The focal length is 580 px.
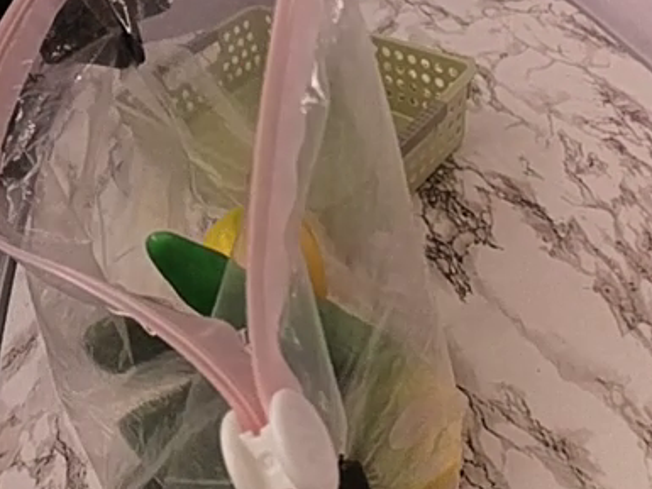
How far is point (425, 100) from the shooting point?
53.7 cm

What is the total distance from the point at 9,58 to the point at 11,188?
43mm

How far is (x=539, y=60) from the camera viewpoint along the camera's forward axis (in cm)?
61.2

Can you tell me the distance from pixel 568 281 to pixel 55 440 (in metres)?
0.398

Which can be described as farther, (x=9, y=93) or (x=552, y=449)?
(x=552, y=449)

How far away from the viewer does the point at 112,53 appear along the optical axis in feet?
0.614

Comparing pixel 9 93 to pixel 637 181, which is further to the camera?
pixel 637 181

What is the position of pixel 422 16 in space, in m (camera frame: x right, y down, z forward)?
(0.127, -0.295, 0.713)

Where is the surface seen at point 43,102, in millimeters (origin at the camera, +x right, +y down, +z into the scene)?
(-93, -45, 172)

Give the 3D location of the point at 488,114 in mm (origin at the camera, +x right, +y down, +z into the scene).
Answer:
(163, -128, 558)

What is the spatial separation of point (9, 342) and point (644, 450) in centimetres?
49.4

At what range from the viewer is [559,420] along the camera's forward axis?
0.345m

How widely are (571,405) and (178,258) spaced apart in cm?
28.8

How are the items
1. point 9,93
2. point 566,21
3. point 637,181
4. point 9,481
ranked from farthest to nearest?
point 566,21 > point 637,181 > point 9,481 > point 9,93

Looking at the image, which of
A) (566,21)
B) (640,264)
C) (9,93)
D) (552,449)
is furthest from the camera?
(566,21)

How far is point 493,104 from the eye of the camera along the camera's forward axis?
1.859 ft

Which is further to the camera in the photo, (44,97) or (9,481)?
(9,481)

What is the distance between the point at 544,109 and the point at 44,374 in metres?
0.522

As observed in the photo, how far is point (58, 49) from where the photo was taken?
177mm

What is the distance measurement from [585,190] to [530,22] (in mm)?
307

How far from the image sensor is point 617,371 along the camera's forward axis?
358 mm

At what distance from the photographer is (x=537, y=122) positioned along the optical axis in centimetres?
53.9

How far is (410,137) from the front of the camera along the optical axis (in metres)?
0.422
